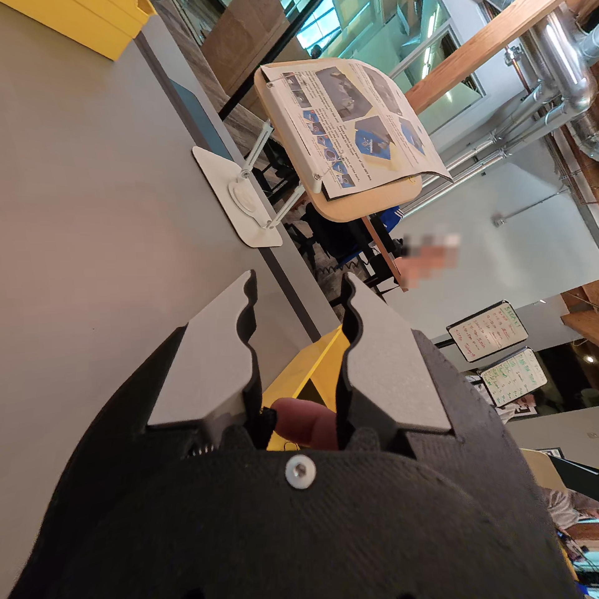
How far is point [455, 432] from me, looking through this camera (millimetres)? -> 60 mm.
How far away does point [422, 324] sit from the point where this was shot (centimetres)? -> 455.6 cm.
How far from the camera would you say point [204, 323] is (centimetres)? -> 9.4 cm.
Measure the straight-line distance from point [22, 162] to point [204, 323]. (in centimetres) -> 30.1 cm.
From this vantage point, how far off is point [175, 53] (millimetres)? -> 617 mm.
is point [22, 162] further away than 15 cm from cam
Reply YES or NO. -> YES.
